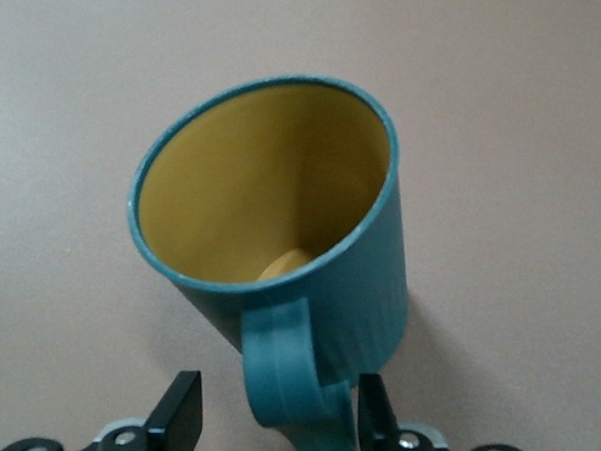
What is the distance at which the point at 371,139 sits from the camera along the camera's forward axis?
0.16 m

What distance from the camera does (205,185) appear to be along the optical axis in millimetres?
177

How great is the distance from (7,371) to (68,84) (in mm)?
250

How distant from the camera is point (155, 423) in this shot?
12.4 cm

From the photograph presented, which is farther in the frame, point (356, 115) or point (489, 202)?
point (489, 202)

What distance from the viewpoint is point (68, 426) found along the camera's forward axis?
0.21 m

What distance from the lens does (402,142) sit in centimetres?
26.4

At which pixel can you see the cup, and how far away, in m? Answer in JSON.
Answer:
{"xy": [282, 216], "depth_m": 0.215}

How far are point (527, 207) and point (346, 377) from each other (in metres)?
0.12

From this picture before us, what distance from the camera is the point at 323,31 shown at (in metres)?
0.35

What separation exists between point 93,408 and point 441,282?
0.544 feet

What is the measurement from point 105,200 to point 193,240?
14.4 cm

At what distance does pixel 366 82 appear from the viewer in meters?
0.30

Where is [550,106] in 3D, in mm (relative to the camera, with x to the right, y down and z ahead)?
(136, -64, 254)

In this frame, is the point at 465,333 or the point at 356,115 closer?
the point at 356,115

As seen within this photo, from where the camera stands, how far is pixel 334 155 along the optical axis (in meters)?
0.18

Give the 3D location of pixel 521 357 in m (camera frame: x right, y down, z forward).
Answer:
(0.086, 0.052, 0.181)

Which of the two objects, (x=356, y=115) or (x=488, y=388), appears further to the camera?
(x=488, y=388)
